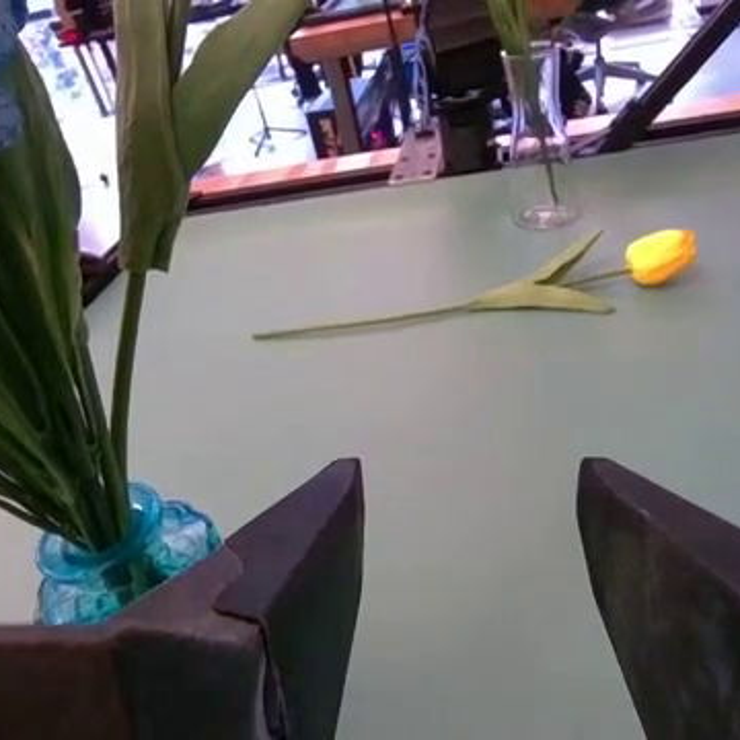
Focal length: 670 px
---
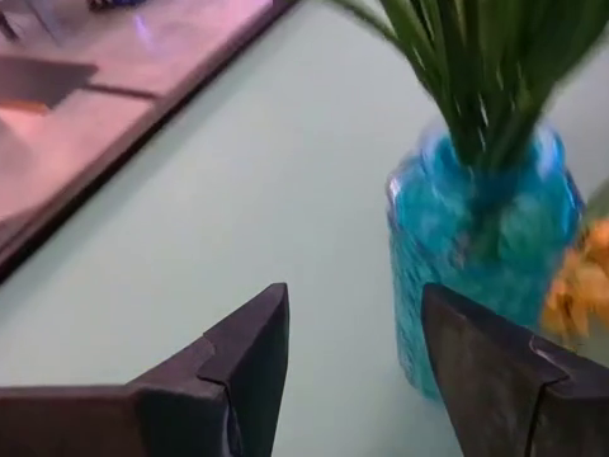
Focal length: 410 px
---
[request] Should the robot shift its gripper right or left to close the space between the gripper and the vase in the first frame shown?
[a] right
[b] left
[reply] b
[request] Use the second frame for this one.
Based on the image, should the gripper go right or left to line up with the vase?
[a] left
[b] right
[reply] b
